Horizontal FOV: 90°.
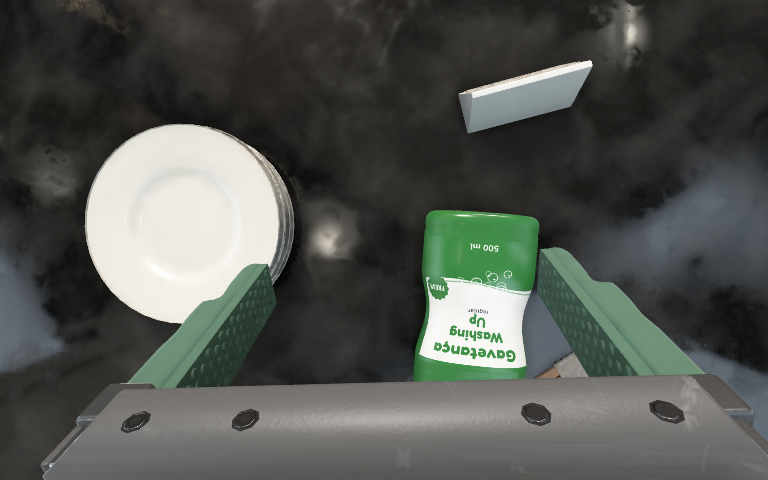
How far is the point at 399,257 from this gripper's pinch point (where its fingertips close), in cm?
14.3

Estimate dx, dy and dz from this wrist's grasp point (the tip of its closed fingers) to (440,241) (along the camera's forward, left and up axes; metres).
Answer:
(0.097, -0.030, 0.015)

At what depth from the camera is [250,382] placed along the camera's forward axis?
0.316 m

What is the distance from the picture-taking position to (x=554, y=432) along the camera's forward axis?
0.202ft

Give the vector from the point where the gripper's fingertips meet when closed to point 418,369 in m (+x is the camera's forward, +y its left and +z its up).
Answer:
(0.108, -0.017, -0.075)

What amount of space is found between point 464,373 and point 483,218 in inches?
4.05

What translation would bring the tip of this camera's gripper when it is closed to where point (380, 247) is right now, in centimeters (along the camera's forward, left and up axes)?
(14.4, 1.0, 1.0)

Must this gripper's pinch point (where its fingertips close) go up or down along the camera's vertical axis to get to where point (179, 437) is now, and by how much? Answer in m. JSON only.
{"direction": "down", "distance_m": 0.018}

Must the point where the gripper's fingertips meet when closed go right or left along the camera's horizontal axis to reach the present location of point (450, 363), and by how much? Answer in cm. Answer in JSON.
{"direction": "right", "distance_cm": 3.7}

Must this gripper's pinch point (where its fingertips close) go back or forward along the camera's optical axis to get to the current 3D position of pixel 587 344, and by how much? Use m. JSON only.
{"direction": "back", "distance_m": 0.048}

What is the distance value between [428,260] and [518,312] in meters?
0.069

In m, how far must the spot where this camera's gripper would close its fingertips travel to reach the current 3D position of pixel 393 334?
0.157

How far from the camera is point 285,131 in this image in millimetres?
308

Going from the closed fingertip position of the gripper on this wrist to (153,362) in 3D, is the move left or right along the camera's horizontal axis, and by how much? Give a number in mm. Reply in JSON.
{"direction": "left", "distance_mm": 71}

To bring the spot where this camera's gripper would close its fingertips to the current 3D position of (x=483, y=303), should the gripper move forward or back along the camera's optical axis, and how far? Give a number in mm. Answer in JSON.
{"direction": "forward", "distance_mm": 93}

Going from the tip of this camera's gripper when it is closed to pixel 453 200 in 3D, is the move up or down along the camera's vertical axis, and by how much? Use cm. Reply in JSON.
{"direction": "up", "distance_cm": 4.6}

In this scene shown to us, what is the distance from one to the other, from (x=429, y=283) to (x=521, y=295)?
0.200ft

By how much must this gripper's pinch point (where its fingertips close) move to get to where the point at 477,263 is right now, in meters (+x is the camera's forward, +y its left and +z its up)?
(0.090, -0.054, 0.000)

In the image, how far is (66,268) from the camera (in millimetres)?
322

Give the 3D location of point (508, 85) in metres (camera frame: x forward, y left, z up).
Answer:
(0.256, -0.082, 0.102)
